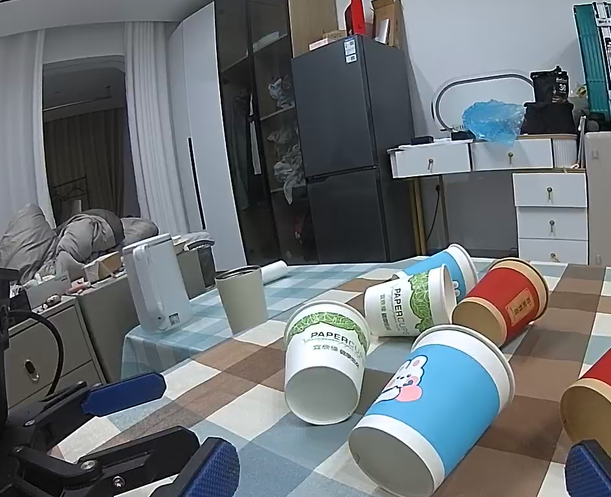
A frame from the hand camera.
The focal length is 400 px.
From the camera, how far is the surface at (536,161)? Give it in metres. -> roughly 1.64 metres
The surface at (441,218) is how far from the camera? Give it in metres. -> roughly 2.29 metres
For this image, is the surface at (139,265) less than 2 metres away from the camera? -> yes
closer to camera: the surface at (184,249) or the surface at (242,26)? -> the surface at (184,249)
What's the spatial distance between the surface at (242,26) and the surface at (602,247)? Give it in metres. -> roughly 2.83 metres
